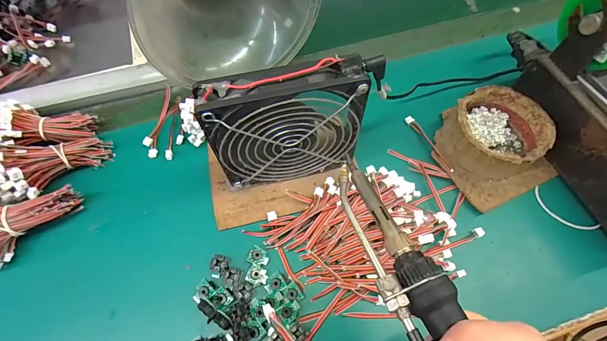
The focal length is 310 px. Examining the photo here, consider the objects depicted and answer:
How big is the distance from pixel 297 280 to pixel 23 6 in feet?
1.74

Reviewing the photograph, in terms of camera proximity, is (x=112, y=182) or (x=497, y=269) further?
(x=112, y=182)

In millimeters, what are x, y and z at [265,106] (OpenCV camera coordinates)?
(-26, -44, 214)

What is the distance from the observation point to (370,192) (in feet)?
0.56

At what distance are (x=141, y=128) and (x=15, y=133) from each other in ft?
0.35

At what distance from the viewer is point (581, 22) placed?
250 mm

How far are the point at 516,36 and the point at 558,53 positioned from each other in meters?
0.06

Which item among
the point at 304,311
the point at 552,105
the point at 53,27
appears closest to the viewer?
the point at 304,311

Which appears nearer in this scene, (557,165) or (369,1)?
(557,165)

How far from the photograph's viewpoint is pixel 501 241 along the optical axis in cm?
28.0

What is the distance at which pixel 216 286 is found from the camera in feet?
0.85

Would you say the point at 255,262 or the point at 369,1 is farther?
the point at 369,1

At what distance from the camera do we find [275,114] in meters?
0.22

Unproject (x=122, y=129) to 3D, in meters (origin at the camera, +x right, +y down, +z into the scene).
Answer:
(-0.198, -0.045, 0.344)

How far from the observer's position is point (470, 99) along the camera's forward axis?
0.31 meters

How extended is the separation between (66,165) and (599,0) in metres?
0.48

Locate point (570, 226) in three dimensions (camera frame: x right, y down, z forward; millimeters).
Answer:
(242, 51, 285)

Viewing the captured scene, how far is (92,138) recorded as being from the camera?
316mm

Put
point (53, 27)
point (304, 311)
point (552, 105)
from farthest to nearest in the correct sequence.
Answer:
point (53, 27), point (552, 105), point (304, 311)

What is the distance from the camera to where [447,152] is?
1.019 feet

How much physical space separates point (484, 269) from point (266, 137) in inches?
8.61

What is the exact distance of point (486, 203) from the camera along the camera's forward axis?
289 mm

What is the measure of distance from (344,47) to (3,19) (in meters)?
0.44
